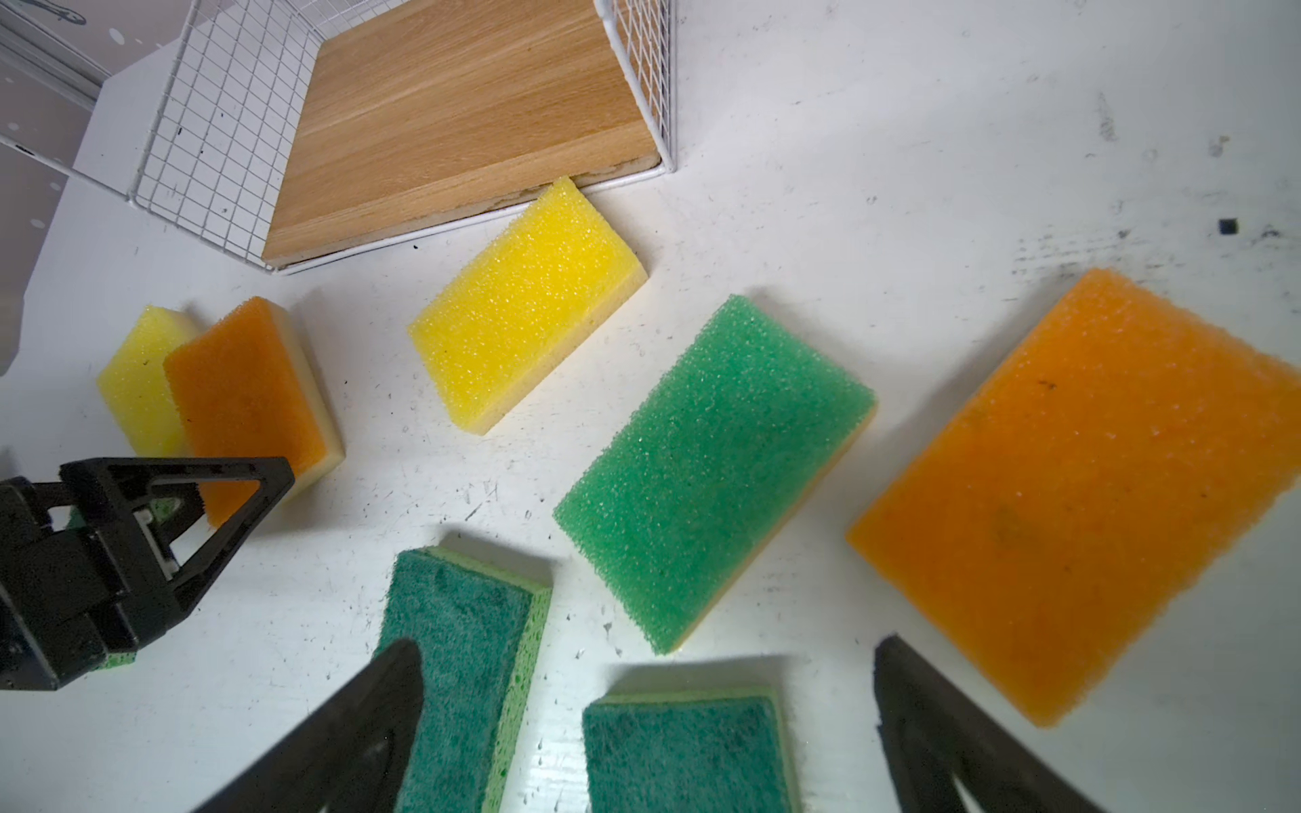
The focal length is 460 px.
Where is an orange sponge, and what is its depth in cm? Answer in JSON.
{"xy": [1118, 452], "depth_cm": 13.3}
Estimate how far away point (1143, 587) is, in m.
0.124
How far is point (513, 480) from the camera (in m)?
0.224
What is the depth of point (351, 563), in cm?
24.5
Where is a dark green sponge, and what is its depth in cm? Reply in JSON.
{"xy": [679, 752], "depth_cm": 15.3}
